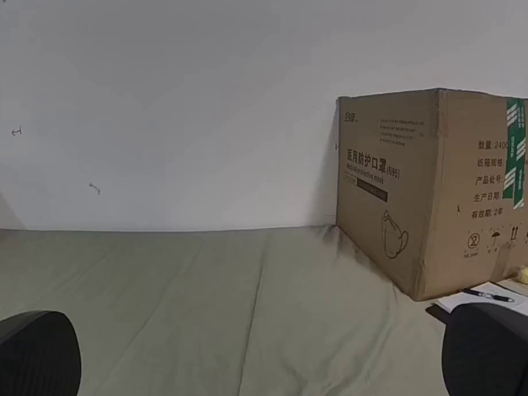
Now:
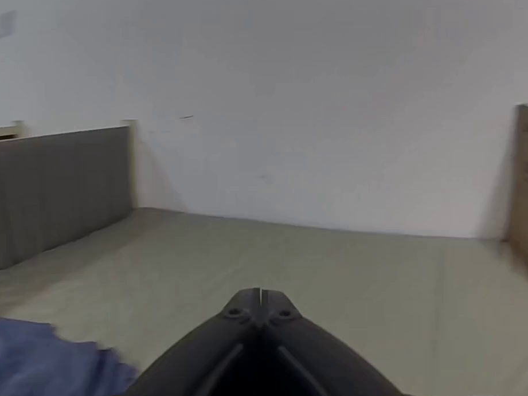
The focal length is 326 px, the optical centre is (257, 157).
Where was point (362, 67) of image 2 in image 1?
[178, 72]
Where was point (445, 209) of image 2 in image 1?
[272, 202]
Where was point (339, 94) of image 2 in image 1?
[157, 100]
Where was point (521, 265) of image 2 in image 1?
[352, 246]
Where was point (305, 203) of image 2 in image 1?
[134, 209]
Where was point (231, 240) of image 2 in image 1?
[63, 252]
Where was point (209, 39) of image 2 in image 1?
[35, 51]
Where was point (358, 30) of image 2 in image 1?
[175, 37]
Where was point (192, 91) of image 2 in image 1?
[20, 105]
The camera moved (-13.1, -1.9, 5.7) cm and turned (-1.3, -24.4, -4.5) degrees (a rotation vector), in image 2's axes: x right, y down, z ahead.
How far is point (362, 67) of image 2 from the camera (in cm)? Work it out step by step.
In image 1: (178, 72)
Lens distortion: too large to triangulate
Depth ≈ 105.8 cm
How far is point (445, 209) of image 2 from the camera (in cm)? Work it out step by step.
In image 1: (272, 202)
Lens distortion: too large to triangulate
Depth ≈ 103.6 cm
